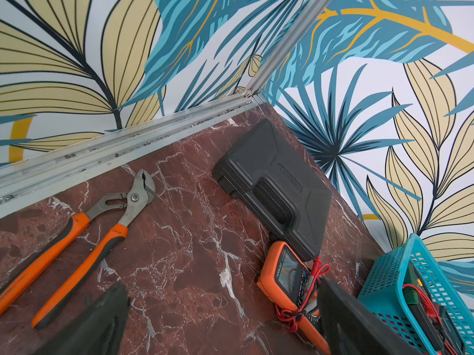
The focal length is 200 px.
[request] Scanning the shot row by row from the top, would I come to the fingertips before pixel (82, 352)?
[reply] Yes.
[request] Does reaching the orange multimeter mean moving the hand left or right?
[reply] Right, as far as I can tell.
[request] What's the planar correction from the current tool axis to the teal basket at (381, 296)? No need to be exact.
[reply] Adjust 0.30 m to the right and 0.28 m down.
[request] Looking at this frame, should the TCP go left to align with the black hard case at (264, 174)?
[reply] No.
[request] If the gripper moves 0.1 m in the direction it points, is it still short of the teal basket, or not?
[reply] Yes.
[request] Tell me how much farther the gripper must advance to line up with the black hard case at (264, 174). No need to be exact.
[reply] 0.26 m in the pointing direction.
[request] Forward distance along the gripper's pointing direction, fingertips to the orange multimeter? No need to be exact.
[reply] 0.15 m from the fingertips.
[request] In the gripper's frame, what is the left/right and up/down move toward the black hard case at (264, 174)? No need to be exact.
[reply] To line the gripper up with the black hard case at (264, 174) in its own frame, it should move 0.07 m to the right and 0.07 m down.
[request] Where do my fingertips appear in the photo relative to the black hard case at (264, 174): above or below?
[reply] In the photo, the fingertips are below the black hard case at (264, 174).
